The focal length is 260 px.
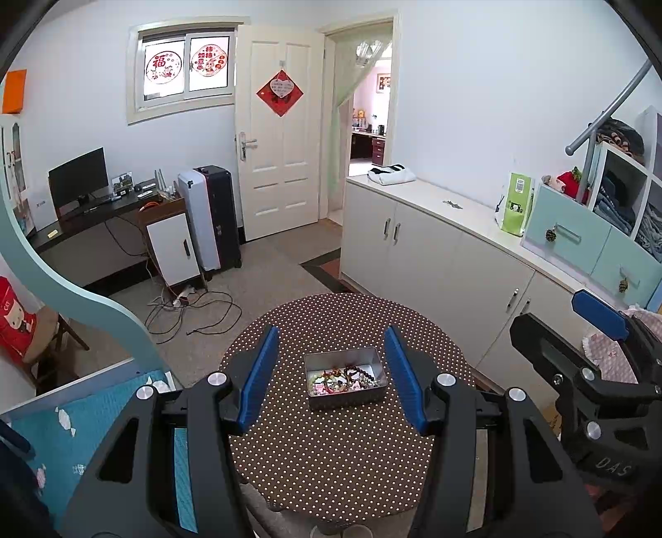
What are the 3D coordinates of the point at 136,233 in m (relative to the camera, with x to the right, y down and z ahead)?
(-1.601, -0.275, 1.615)

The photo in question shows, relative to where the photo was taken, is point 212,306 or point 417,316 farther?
point 212,306

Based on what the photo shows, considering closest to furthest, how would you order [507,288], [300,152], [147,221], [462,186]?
[507,288]
[147,221]
[462,186]
[300,152]

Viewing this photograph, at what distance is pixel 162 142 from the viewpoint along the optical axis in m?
1.453

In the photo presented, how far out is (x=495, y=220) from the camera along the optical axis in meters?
1.111

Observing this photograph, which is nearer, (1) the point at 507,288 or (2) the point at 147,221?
(1) the point at 507,288

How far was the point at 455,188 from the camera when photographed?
4.650ft

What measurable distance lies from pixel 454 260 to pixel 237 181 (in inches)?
71.68

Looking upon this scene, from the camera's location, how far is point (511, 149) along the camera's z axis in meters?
1.021

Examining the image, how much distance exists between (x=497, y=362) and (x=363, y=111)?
5.033 meters

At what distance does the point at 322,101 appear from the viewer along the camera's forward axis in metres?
2.024

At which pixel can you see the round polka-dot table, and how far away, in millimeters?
(331, 464), 336 millimeters

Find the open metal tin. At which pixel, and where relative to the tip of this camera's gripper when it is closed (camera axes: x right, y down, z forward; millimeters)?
(344, 383), offset (27, 200, 343)

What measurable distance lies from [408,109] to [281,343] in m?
1.646

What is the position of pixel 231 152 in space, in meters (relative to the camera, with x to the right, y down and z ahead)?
(-0.843, -0.961, 1.873)

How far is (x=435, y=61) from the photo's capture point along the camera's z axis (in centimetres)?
109.7

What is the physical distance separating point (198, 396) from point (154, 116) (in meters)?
2.149

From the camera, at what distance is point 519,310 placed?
87.3 centimetres

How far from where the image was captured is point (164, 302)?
1.541 meters
